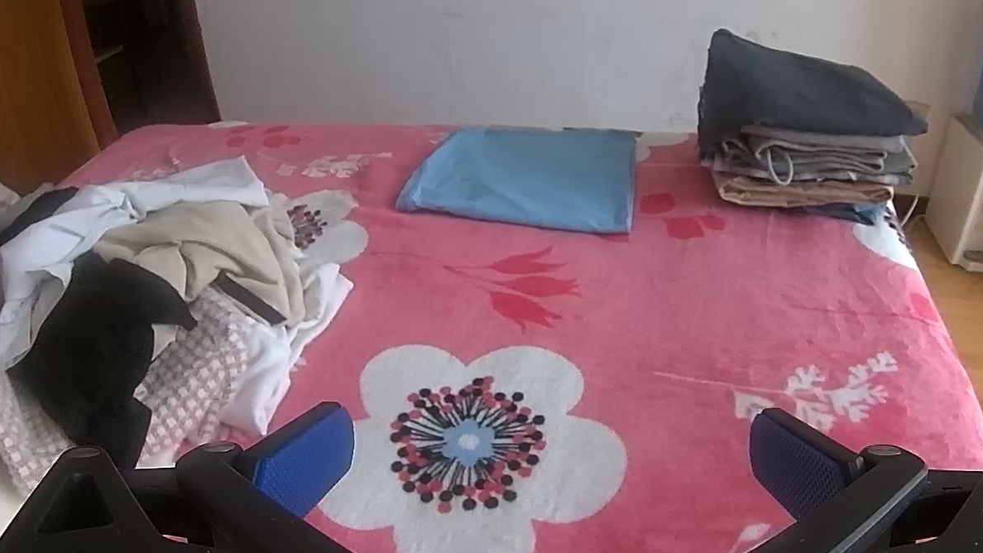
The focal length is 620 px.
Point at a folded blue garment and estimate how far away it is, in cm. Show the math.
Location: (523, 177)
Endpoints: (416, 170), (634, 184)
Size in pixels = sqrt((634 - 416)^2 + (184 - 170)^2) = 218 px
Physical size ≈ 28.8 cm
Distance from the camera = focal length * physical size / size in pixels = 620 * 28.8 / 218 = 81.9 cm
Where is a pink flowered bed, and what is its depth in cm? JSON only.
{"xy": [630, 317], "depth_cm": 59.4}
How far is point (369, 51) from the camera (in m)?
1.646
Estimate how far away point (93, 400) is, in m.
0.359
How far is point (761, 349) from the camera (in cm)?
54.5
